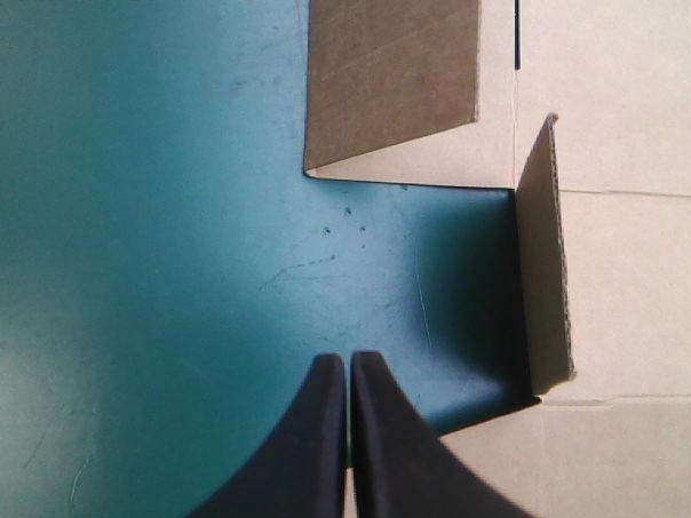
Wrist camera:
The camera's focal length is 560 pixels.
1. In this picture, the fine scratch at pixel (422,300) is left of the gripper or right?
right
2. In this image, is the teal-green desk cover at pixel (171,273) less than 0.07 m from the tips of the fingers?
no
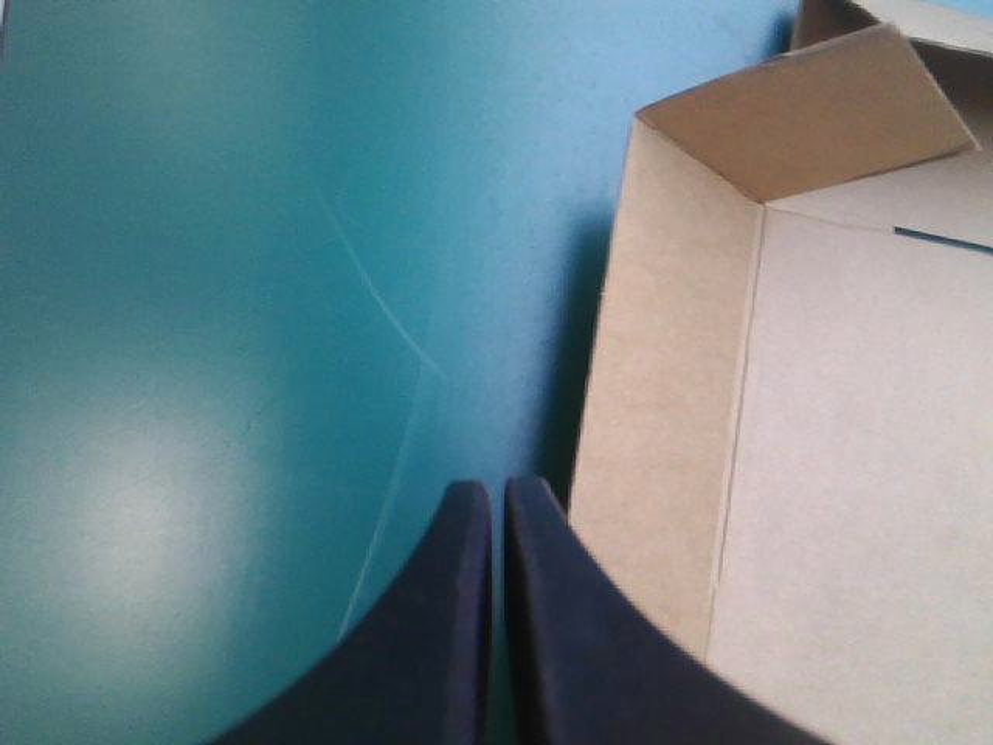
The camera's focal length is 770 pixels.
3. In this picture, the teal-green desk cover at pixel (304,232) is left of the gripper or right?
left
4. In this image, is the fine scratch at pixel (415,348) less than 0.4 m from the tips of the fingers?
yes
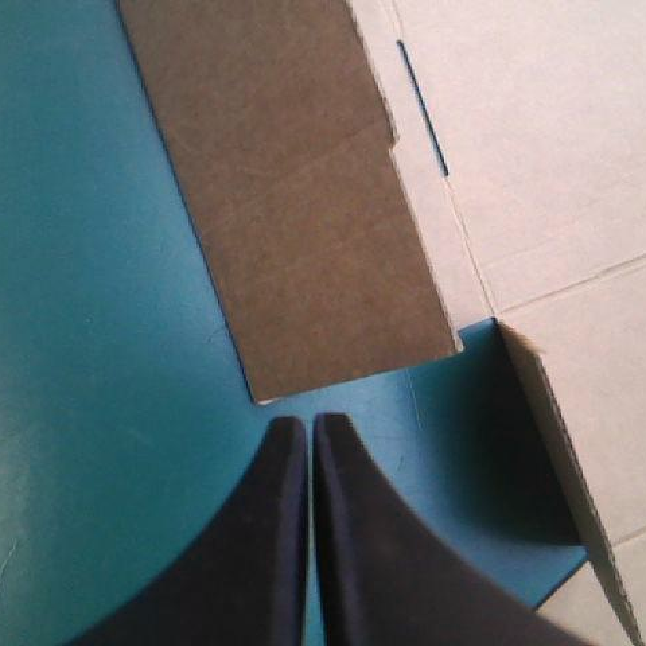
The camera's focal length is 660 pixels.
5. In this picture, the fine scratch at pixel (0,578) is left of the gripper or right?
left
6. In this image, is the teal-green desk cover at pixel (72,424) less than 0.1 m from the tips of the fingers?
no
